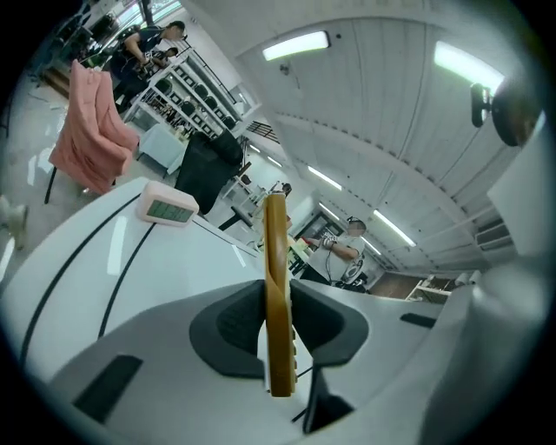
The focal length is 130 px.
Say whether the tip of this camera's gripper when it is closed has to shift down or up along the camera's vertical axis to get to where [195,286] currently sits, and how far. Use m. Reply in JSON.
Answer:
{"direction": "down", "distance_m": 0.080}

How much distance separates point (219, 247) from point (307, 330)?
371mm

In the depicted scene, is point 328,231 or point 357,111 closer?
point 357,111

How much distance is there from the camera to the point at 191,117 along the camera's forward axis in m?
1.881

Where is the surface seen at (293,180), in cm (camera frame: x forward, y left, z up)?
(495.5, -64.2, 150.7)

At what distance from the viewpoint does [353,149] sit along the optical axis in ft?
6.782

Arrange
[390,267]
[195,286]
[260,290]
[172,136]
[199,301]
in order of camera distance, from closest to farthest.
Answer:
[199,301] < [260,290] < [195,286] < [172,136] < [390,267]

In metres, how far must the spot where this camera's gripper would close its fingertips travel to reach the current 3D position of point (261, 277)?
0.369

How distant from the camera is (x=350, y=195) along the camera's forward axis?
3.824 meters

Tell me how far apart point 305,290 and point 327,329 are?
0.029 m

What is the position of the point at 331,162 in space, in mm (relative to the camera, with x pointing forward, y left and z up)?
(3250, -1489, 1551)

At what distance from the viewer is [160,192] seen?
213 mm

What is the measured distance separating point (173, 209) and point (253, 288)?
287mm

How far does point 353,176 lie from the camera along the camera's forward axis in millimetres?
2976

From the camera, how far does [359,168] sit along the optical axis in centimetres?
255.8

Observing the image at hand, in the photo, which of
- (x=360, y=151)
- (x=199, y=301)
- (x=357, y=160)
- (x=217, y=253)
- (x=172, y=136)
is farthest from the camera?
(x=357, y=160)

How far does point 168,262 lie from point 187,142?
247.9 centimetres

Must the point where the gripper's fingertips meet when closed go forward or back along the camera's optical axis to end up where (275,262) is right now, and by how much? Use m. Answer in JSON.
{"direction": "back", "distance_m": 0.020}

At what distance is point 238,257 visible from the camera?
16.93 inches

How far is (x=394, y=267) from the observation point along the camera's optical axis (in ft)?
13.018

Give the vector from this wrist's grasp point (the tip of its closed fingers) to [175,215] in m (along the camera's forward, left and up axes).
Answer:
(0.160, 0.250, 0.063)

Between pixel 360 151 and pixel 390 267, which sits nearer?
pixel 360 151

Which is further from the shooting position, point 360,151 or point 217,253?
point 360,151

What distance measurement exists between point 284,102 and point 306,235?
425.8 cm

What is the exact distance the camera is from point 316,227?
485.6 cm

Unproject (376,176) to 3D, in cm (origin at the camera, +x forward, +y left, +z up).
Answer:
(228.1, -209.1, 90.1)

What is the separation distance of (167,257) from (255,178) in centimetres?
524.6
